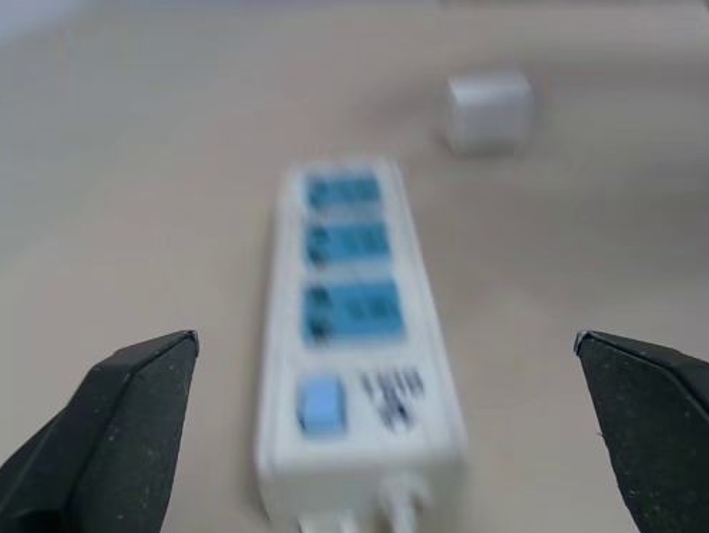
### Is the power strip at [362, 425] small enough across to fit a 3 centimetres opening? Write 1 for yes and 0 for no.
0

